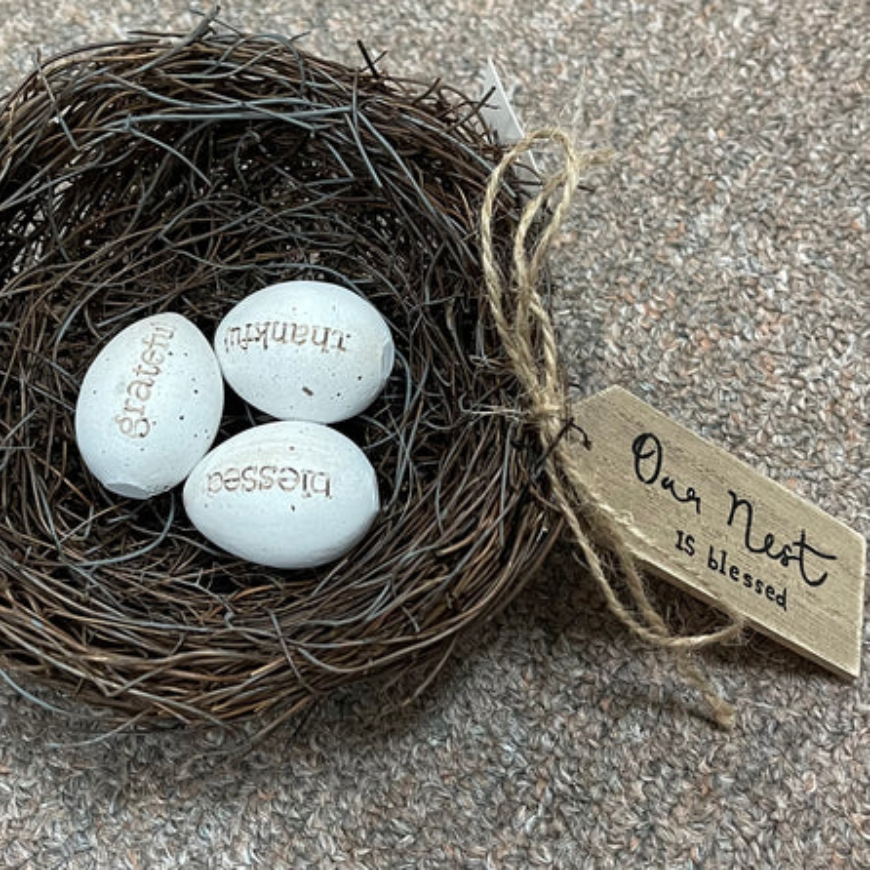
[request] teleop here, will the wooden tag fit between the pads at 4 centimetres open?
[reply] Yes
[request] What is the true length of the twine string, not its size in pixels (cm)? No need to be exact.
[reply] 11
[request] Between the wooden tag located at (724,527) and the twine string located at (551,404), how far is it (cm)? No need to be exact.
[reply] 6
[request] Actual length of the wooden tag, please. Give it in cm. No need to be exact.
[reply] 7
